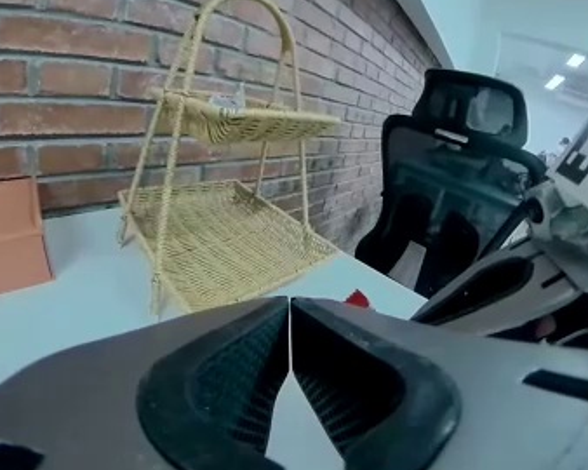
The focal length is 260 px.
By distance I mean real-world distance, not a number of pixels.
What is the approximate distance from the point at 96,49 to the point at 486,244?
3.274 feet

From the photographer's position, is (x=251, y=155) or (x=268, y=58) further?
(x=251, y=155)

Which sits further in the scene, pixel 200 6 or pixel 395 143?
pixel 395 143

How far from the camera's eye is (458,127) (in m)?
0.583

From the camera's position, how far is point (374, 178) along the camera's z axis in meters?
1.297

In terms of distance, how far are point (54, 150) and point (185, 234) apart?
0.235m

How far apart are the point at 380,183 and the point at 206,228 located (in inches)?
47.58

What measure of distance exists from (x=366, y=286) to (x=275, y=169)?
0.415m

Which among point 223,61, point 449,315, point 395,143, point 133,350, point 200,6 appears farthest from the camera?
point 395,143

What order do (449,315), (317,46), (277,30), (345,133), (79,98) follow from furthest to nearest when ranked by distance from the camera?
1. (345,133)
2. (317,46)
3. (277,30)
4. (79,98)
5. (449,315)

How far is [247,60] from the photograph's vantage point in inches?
17.62

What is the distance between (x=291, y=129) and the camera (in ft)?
0.787

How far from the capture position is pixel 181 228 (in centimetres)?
37.1

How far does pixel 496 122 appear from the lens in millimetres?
536

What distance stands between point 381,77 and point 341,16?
15.54 inches

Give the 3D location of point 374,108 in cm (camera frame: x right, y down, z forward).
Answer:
(34.2, -50.7, 96.8)

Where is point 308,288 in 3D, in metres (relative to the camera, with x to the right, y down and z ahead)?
(0.020, 0.073, 0.367)

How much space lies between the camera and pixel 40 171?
0.927ft

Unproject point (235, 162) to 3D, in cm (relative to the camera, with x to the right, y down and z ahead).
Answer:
(-13.3, -16.1, 56.8)

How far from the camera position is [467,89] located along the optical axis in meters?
0.530

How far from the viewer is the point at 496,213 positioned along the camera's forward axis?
24.57 inches

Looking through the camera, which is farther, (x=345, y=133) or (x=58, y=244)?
(x=345, y=133)

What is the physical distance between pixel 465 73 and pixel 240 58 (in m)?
0.556
